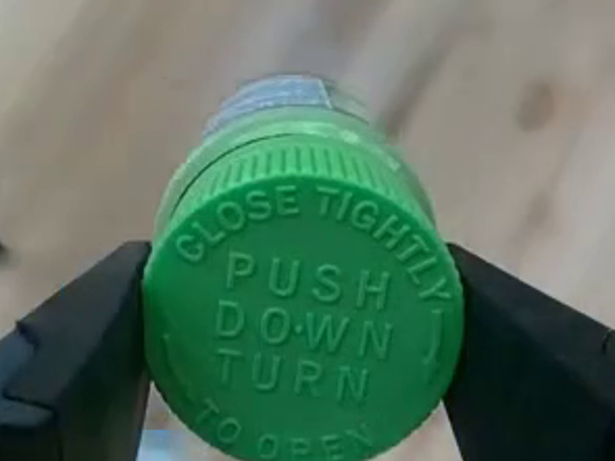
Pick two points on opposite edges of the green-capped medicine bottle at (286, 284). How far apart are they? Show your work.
True span ≈ 5.3 cm
Endpoints: (186, 159), (407, 436)
Span in pixels = √((407 − 186)² + (436 − 159)²) = 354 px
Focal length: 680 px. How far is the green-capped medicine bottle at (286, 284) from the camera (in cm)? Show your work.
Depth = focal length × true span / span in pixels = 680 × 5.3 / 354 = 10.2 cm
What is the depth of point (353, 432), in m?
0.096
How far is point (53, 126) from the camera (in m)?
0.377
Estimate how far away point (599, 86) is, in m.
0.422
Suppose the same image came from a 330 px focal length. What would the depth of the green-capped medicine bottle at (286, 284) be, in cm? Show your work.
Depth = focal length × true span / span in pixels = 330 × 5.3 / 354 = 4.9 cm
